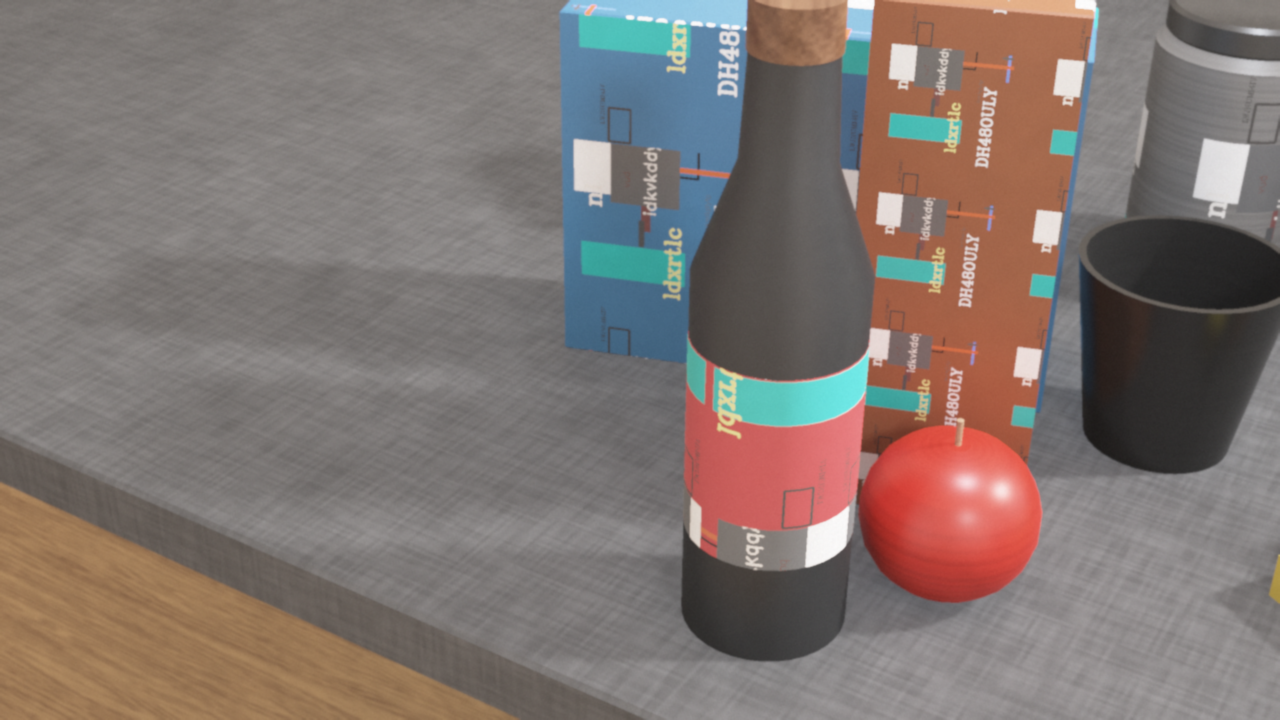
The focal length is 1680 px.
[request] How far does the camera sit from the bottle at (777, 356)?
[reply] That's 52.6 centimetres.
[request] I'm trying to tell which is farther from the camera, pixel (549, 16) or pixel (1228, 410).
[reply] Pixel (549, 16) is further away.
[request] Can you tell me which is farther away, pixel (321, 278) or pixel (156, 539)?
[reply] Pixel (321, 278) lies farther out.
[request] For this image, determine the depth of the cup at (1171, 356).
[reply] Depth: 65.4 centimetres.
[request] Pixel (634, 153) is how far from the camera?
[reply] Estimated at 71.8 centimetres.
[request] What's the depth to pixel (765, 651)?
[reply] Approximately 58.6 centimetres.
